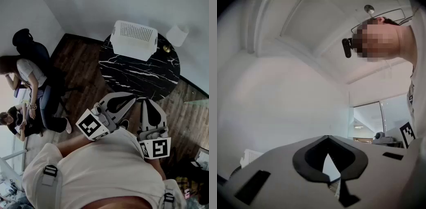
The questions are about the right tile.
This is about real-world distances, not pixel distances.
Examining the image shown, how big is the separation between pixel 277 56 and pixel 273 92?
756 millimetres

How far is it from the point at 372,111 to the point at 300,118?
223.7cm

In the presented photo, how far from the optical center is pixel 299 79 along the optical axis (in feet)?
3.442

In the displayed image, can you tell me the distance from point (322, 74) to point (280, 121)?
1.450 meters

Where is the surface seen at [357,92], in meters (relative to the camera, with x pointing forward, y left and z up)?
(2.043, -1.338, 0.439)

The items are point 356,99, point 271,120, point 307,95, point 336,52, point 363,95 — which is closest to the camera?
point 271,120

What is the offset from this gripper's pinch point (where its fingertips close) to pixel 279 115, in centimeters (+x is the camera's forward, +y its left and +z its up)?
(63.6, 58.6, -9.5)

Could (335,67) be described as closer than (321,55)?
No

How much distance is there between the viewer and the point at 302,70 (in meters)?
1.129

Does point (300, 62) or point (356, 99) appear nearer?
point (300, 62)

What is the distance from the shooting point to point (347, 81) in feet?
7.779

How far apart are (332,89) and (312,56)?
116.2 cm

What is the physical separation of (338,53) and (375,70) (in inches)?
56.34

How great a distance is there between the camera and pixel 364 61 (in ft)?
4.801

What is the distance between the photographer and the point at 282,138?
0.691 metres

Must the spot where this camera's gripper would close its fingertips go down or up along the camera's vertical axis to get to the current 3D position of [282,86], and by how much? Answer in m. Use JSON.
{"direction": "up", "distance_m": 0.320}

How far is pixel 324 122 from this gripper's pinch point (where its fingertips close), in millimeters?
1096

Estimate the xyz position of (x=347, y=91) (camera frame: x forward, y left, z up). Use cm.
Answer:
(212.2, -95.2, 49.5)

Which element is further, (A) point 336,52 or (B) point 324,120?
(A) point 336,52

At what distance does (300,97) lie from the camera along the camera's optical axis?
994 mm

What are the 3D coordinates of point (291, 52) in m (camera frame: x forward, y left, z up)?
(1.054, 0.684, 1.147)

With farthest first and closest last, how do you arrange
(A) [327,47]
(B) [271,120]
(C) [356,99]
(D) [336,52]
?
(C) [356,99]
(D) [336,52]
(A) [327,47]
(B) [271,120]

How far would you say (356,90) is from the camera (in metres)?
2.108

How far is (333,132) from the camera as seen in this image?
123.9cm

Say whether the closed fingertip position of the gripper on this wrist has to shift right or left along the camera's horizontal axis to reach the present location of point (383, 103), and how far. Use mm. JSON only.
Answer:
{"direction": "right", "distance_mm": 1665}

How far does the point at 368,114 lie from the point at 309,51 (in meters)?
2.955

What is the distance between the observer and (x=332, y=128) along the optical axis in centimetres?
125.1
